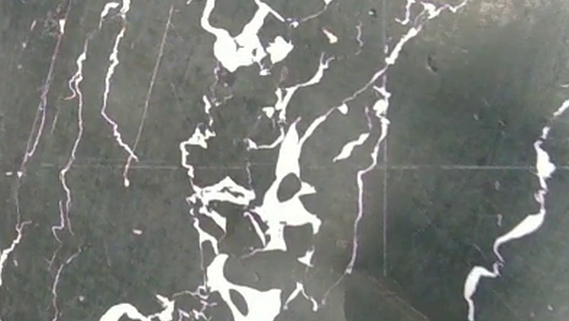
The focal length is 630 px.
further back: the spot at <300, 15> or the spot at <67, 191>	spot at <67, 191>
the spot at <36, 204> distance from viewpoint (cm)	23
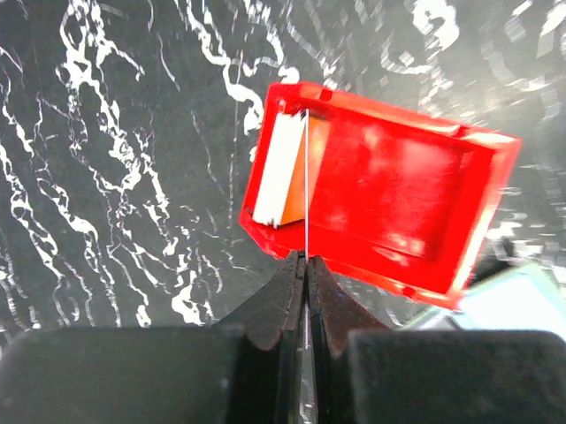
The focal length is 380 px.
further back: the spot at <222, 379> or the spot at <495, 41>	spot at <495, 41>
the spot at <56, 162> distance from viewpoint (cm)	41
